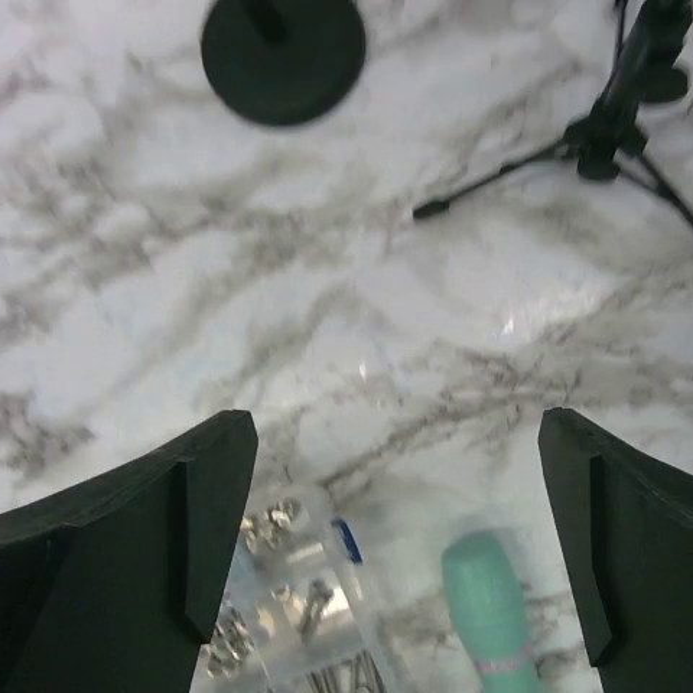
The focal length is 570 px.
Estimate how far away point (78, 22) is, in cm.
39.5
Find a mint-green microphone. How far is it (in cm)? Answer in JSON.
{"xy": [484, 595], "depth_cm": 32.5}
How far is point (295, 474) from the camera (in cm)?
37.5
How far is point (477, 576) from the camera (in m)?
0.327
